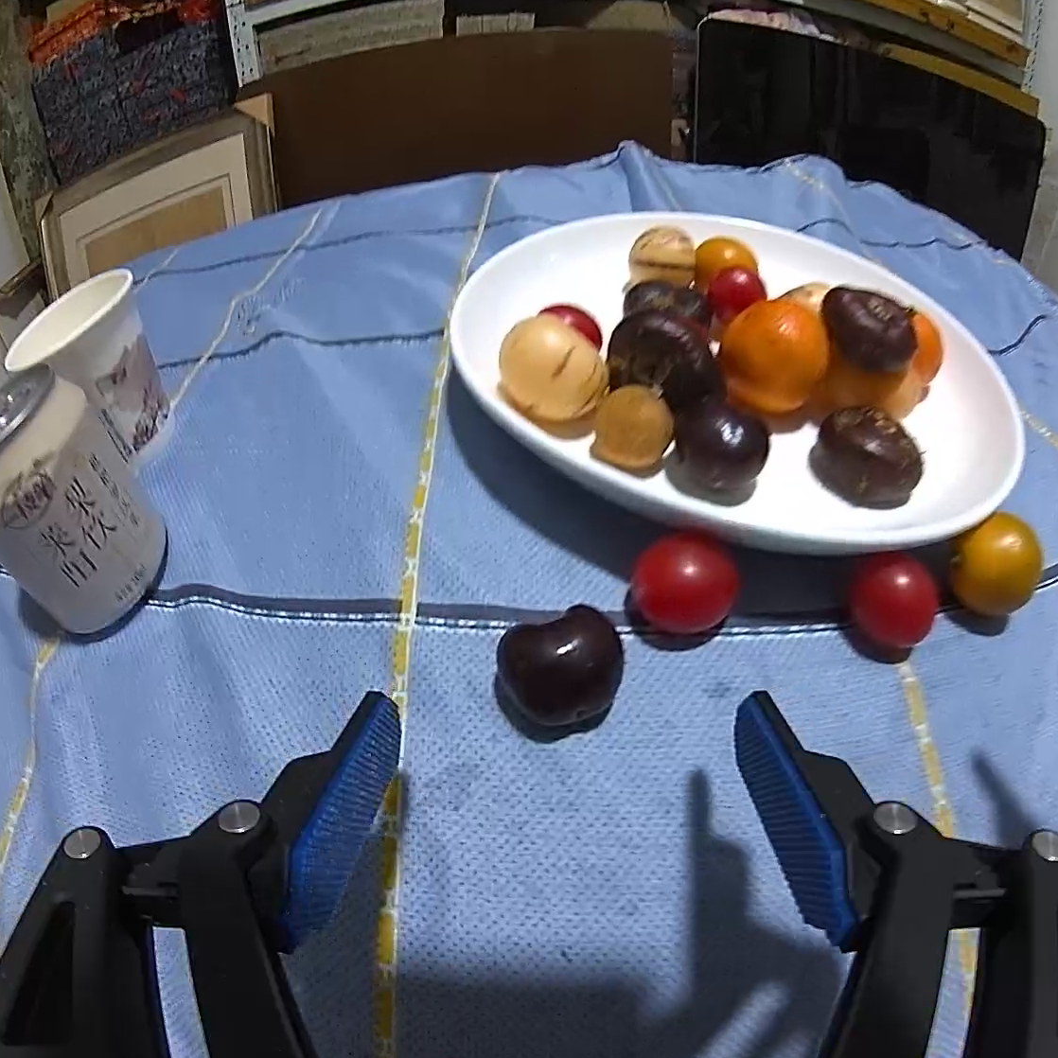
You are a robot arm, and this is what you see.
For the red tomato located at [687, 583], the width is 1 inch.
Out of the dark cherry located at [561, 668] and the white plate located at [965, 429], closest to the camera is the dark cherry.
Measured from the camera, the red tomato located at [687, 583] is 6 inches away.
